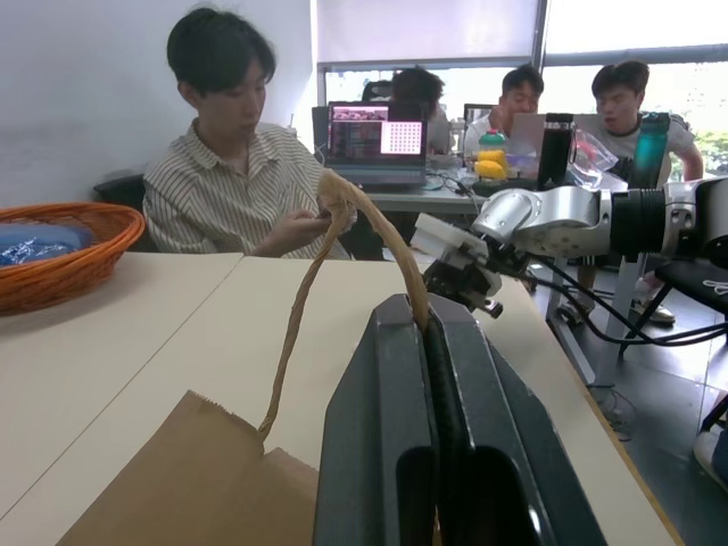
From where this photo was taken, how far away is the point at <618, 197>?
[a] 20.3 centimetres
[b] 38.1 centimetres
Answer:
[b]
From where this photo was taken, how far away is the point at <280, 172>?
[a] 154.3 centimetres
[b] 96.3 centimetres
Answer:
[b]
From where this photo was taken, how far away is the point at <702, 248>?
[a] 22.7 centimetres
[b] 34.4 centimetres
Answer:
[b]
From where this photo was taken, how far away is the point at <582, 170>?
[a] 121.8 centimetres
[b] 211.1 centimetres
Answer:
[a]
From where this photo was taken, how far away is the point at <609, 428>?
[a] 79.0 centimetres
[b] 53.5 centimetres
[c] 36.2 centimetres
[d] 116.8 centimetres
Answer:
[c]
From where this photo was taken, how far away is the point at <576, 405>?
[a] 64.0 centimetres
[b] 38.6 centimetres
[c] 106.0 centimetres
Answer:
[b]
